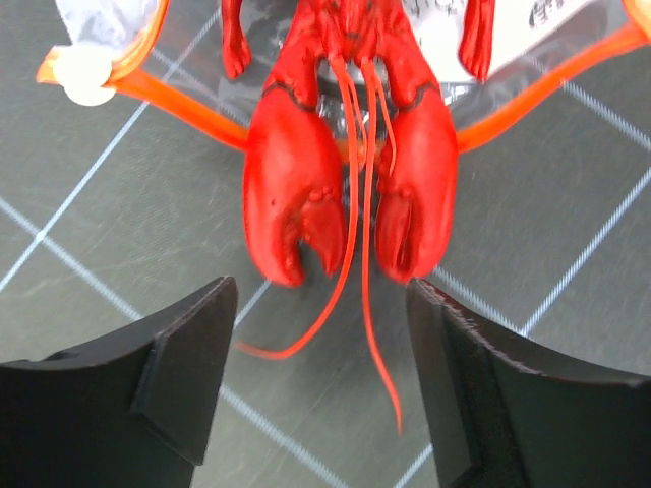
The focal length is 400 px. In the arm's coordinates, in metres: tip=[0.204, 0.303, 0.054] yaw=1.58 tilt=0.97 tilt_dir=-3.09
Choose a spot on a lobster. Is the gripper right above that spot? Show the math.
Lobster: pixel (292, 190)
Where the gripper would land: (326, 289)
Offset right in the image ≈ -0.012 m
Offset up in the image ≈ 0.040 m
Image right, in the arm's axes = (cos(yaw), sin(yaw)) = (cos(1.58), sin(1.58)) = (-0.009, 1.000)
Image up, in the arm's axes = (-sin(yaw), cos(yaw)) = (-1.000, -0.009)
Move = offset right * image right + offset up * image up = -0.012 * (-0.009, 1.000) + 0.040 * (-1.000, -0.009) = (-0.040, -0.012) m
Goal = tip + move = (0.204, 0.303) + (-0.040, -0.012) = (0.164, 0.291) m
Length of the move = sqrt((-0.040)^2 + (-0.012)^2) = 0.042 m
Lined up (within 0.02 m)? 0.042 >= 0.02, so no
